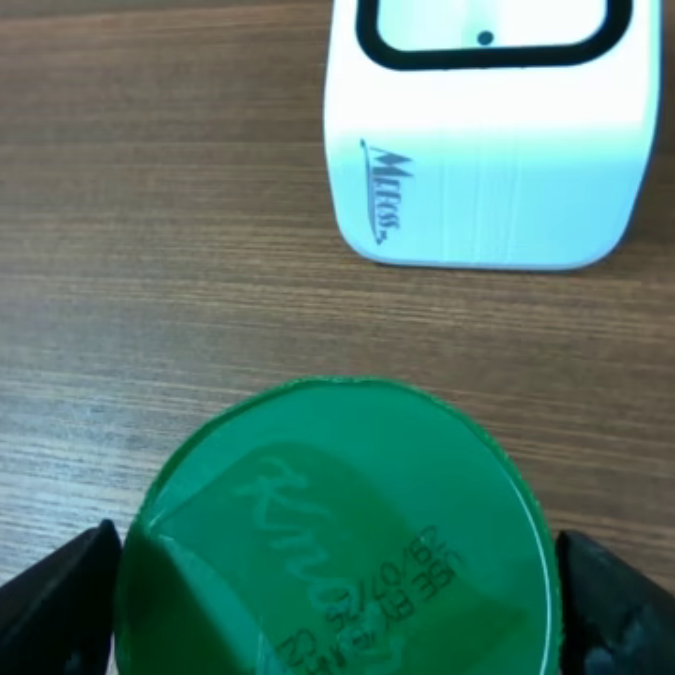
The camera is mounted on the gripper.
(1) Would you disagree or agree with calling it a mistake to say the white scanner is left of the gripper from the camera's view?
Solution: Agree
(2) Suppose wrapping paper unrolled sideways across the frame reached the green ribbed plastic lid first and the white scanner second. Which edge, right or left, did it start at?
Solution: Left
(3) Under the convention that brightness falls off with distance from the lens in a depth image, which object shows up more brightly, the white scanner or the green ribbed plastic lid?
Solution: The green ribbed plastic lid
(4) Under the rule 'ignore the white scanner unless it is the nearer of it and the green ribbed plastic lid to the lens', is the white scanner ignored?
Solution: Yes
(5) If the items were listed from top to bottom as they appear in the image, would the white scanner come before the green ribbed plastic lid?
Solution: Yes
